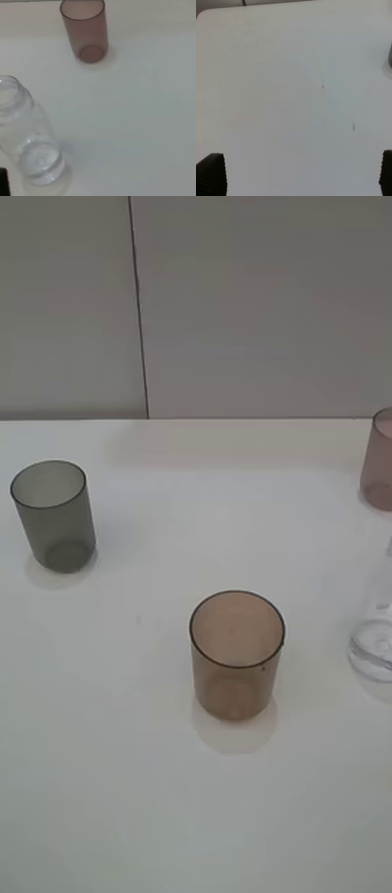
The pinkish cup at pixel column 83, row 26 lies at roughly 49.8 cm from the camera.
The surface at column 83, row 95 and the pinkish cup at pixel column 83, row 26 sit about 10.9 cm from each other.
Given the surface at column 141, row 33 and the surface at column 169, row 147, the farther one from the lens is the surface at column 141, row 33.
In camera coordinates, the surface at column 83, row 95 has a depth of 51.6 cm.
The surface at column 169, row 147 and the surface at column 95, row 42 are 21.4 cm apart.
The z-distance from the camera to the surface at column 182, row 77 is 52.4 cm.
